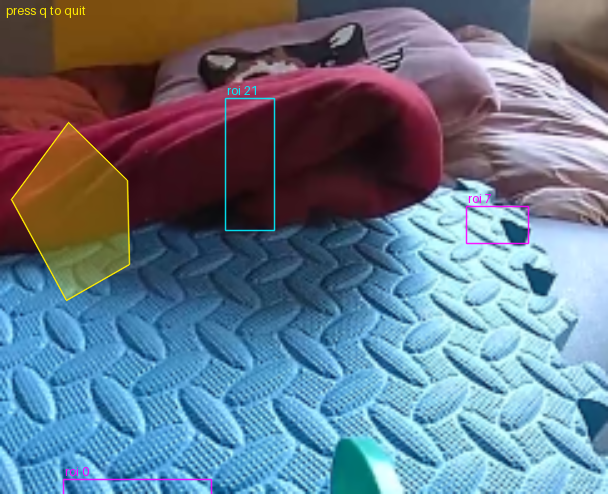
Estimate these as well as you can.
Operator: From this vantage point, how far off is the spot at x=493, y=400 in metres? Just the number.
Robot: 0.188
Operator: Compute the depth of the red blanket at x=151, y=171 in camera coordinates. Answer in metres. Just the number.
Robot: 0.242
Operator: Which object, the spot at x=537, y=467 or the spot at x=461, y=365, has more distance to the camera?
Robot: spot at x=461, y=365
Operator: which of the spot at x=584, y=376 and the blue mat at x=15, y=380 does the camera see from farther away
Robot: spot at x=584, y=376
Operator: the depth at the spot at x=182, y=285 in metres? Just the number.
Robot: 0.230
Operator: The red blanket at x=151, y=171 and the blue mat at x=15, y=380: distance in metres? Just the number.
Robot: 0.109
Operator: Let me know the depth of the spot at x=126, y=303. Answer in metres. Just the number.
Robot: 0.217
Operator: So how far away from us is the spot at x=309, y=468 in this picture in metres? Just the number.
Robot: 0.157
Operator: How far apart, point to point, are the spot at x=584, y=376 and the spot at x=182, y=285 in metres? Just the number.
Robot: 0.171
